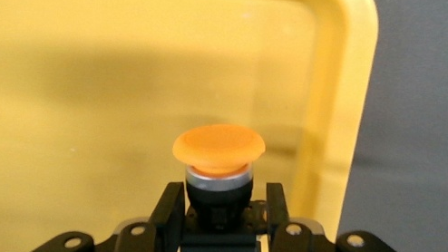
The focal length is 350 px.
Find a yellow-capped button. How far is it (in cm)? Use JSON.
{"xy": [218, 150], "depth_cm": 13.8}
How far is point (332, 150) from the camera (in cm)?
18.2
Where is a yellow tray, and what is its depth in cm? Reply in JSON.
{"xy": [102, 41], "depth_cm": 19.5}
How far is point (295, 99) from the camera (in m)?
0.199
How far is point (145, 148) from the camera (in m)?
0.210
